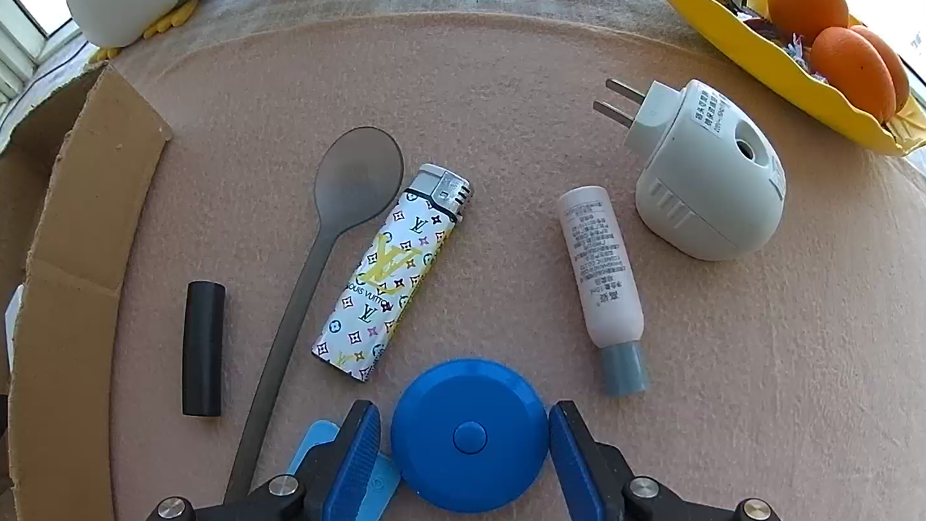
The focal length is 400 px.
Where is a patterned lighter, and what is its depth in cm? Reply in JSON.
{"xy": [392, 271], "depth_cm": 13.2}
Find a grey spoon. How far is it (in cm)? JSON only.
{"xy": [326, 240], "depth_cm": 13.9}
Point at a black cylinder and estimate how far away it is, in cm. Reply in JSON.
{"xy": [202, 348], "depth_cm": 12.5}
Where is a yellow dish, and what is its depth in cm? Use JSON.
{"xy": [738, 32], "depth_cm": 12.1}
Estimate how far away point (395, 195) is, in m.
0.14
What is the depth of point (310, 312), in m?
0.14
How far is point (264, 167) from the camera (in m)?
0.16
